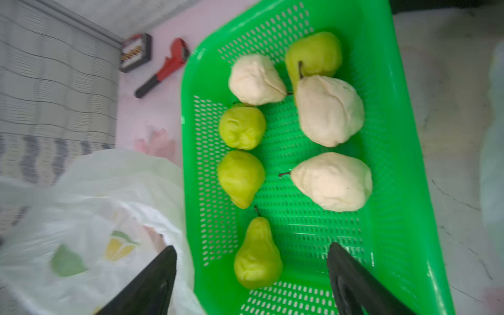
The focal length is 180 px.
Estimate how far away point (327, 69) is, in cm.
21.2
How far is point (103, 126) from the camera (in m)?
0.60
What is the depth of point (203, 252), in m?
0.26
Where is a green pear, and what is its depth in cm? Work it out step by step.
Location: (258, 260)
Endpoints: (234, 259), (277, 247)
Size in pixels = √((277 - 234)² + (259 - 247)²) = 45 px
Actual size ≈ 6.2 cm
Distance from the camera = focal length · actual size / size in pixels = 180 · 6.2 / 45 = 24.8 cm
